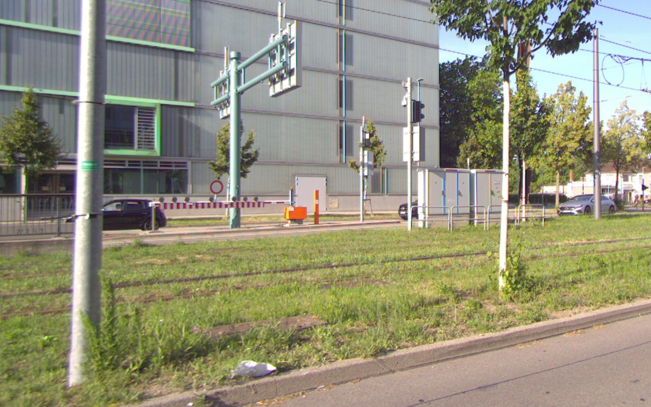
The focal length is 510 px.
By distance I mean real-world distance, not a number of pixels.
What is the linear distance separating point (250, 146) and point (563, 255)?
2999cm

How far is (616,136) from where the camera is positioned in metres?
47.9

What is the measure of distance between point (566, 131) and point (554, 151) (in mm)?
4273

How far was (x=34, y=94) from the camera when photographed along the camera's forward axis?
27.5 meters

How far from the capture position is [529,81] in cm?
2063

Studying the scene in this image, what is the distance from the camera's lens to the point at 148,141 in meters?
34.6

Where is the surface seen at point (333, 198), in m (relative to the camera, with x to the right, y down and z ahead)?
(0.72, -0.39, 41.09)

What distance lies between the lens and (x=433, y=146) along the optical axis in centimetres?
4582

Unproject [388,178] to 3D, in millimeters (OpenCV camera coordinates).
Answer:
(5508, -2094, 43591)

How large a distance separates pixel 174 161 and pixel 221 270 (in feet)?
91.4

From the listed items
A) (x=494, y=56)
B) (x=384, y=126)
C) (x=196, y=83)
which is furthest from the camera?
(x=384, y=126)

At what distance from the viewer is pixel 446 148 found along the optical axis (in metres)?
53.2

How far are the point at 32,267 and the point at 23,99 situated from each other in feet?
68.4

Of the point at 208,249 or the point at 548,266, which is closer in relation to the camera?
the point at 548,266

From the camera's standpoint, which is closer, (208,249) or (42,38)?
(208,249)

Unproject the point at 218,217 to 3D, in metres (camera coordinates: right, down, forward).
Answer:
(-6.21, 0.77, 31.38)

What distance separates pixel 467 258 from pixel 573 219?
14736mm

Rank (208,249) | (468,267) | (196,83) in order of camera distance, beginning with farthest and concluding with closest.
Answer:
(196,83) → (208,249) → (468,267)

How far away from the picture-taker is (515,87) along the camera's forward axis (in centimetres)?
2035

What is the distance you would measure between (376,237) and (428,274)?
7.05 metres

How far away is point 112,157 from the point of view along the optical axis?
3401 cm

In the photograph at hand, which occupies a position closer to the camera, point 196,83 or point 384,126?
point 196,83

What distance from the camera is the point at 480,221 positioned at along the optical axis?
65.6 feet
